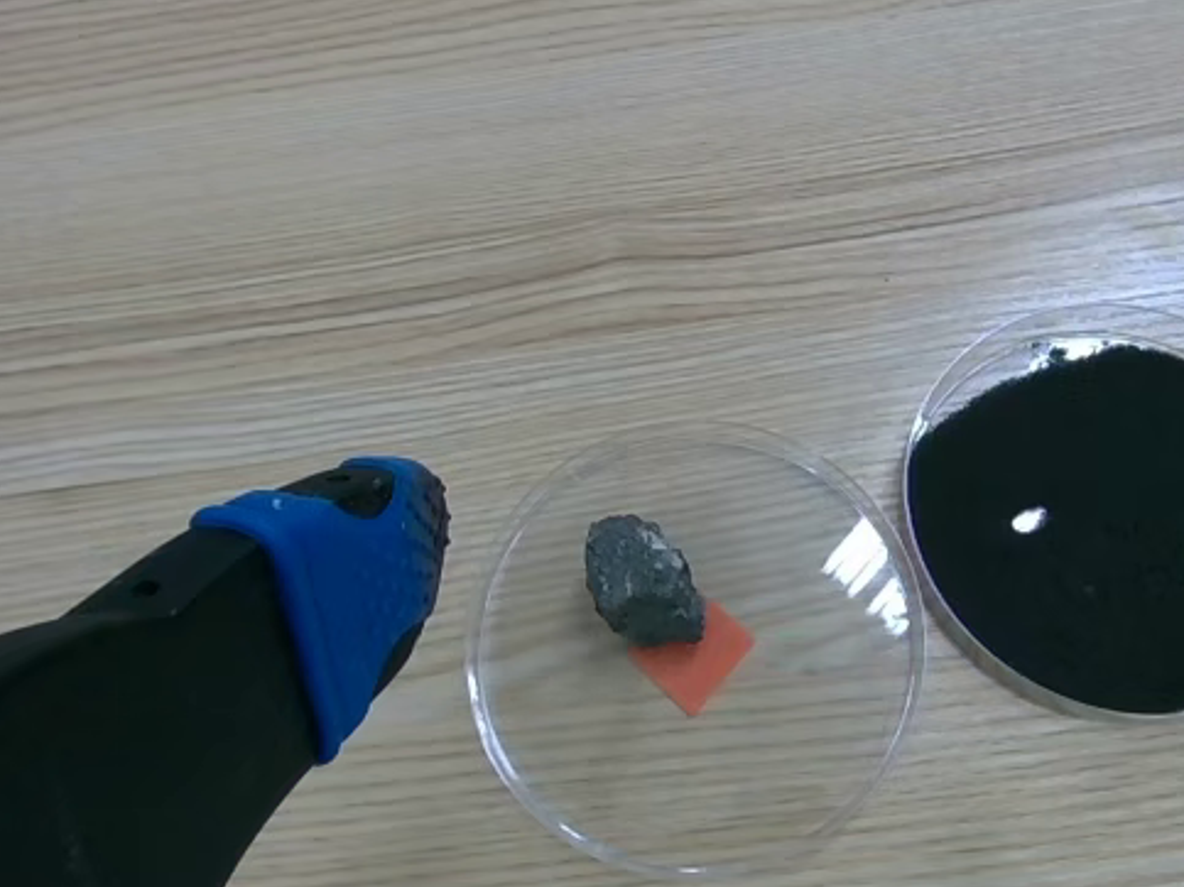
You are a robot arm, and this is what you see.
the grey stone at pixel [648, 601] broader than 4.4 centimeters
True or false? False.
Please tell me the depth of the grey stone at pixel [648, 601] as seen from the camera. Approx. 0.188 meters.
